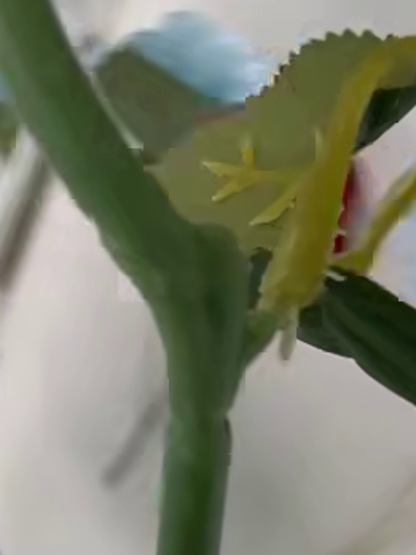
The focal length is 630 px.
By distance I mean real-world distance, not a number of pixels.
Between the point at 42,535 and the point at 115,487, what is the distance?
12.2 centimetres

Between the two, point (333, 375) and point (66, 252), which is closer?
point (333, 375)

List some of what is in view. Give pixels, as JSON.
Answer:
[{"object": "stem", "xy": [185, 546]}]

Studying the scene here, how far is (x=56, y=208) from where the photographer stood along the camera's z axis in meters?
0.67

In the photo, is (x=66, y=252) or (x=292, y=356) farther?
(x=66, y=252)

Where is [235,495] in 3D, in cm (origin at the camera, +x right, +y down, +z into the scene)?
(1.8, 14.3, 40.0)

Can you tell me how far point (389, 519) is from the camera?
323mm

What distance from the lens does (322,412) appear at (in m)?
0.37

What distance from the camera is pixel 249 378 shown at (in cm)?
41.7

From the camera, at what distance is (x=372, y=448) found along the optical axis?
1.120 feet

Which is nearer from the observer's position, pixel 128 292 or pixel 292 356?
pixel 292 356

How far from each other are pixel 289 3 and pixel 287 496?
0.34m

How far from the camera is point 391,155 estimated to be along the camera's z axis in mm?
382

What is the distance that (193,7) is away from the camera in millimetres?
566

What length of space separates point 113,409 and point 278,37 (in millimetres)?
312

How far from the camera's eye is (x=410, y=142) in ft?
1.23

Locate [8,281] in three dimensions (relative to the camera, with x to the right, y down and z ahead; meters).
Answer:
(-0.230, 0.005, 0.714)

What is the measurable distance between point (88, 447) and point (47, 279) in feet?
0.65
